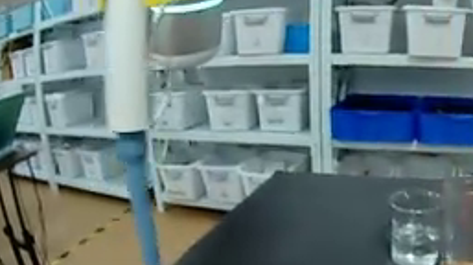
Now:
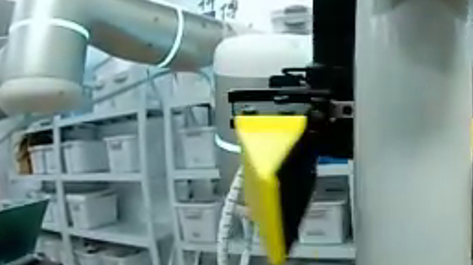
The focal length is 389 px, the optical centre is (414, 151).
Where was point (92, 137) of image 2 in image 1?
[71, 36]
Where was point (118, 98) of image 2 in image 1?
out of view
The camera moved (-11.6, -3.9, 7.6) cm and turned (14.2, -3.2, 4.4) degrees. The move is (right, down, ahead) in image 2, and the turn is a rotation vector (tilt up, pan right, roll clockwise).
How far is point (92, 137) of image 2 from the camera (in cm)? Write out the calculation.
In image 1: (71, 36)
Lens distortion: too large to triangulate
Depth ~ 253.3 cm
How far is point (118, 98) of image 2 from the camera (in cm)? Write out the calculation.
In image 1: out of view, so can't triangulate
Depth ~ 201.1 cm
